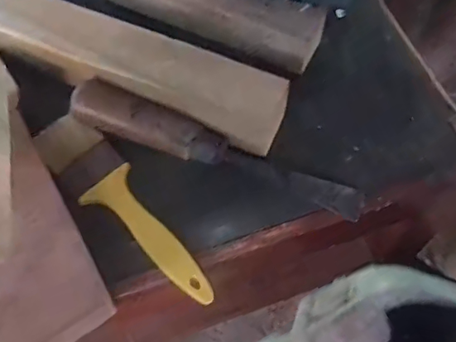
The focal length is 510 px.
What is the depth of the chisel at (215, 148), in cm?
36.9
